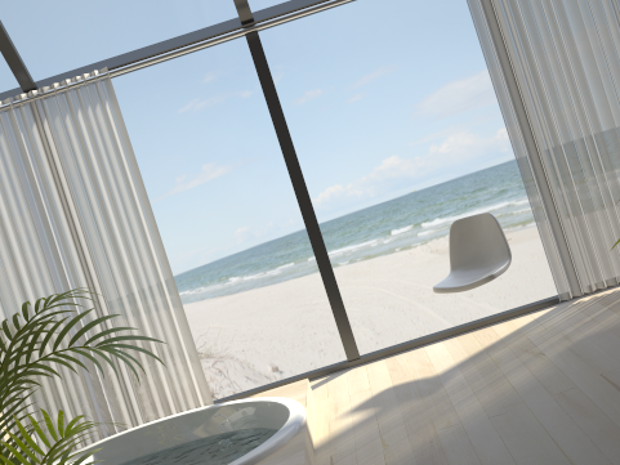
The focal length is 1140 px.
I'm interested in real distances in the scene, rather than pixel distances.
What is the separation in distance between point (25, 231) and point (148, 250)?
0.72 meters

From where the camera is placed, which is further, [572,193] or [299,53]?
[299,53]

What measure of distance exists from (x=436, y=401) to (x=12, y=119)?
9.68 ft

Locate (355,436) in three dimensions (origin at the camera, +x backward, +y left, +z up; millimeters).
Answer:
(-5286, -205, -927)

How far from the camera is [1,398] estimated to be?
334cm

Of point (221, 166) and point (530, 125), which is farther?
point (221, 166)

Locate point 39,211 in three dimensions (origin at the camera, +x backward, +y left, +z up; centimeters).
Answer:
(-662, 158, 12)

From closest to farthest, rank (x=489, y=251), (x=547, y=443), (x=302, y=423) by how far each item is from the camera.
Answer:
1. (x=547, y=443)
2. (x=302, y=423)
3. (x=489, y=251)

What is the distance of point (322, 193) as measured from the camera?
668 inches

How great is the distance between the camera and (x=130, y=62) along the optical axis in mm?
6598

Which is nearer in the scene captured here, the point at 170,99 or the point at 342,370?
the point at 342,370

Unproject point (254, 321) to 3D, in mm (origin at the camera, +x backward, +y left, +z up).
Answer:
(-16961, 821, -1307)

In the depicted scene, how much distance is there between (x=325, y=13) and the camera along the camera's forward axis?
659 inches

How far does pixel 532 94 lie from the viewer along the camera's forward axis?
6.51 m

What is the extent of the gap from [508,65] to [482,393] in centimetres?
208

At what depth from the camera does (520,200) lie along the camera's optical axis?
55.0 ft

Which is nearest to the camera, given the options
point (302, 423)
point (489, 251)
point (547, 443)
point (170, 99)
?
point (547, 443)

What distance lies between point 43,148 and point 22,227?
1.56 feet

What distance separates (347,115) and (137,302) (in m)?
10.6

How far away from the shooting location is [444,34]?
1660 centimetres

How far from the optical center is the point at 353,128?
16869 millimetres

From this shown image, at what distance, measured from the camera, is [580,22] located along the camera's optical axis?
21.2 feet

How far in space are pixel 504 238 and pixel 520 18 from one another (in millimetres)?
1267
